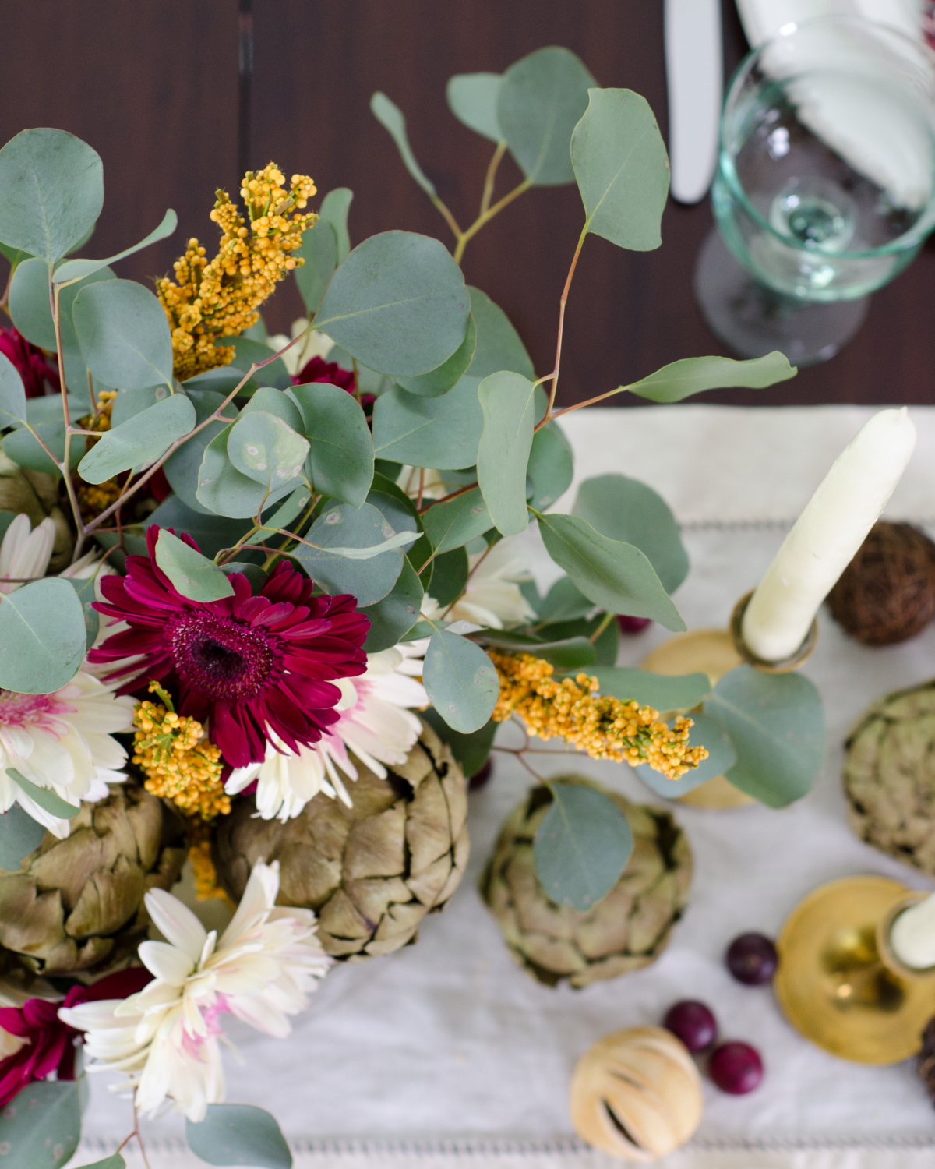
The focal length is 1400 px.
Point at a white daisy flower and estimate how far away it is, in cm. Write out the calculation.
Pixel: (203, 995)
Edges: (89, 1070), (308, 911)
Size in the image = √((308 − 89)² + (1070 − 911)²) = 271 px
Actual size ≈ 9.5 cm
Distance from the camera = focal length × actual size / size in the image = 1400 × 9.5 / 271 = 49.1 cm
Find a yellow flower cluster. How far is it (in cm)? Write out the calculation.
Pixel: (590, 718)
Edges: (490, 655), (698, 762)
Size in the image = √((698 − 490)² + (762 − 655)²) = 234 px
Actual size ≈ 8.0 cm
Distance from the camera = focal length × actual size / size in the image = 1400 × 8.0 / 234 = 47.9 cm
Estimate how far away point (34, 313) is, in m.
0.493
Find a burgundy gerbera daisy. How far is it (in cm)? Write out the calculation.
Pixel: (238, 651)
Edges: (95, 607), (361, 672)
Size in the image = √((361 − 95)² + (672 − 607)²) = 274 px
Actual size ≈ 8.7 cm
Distance from the camera = focal length × actual size / size in the image = 1400 × 8.7 / 274 = 44.5 cm
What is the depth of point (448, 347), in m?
0.445
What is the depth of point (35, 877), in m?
0.485
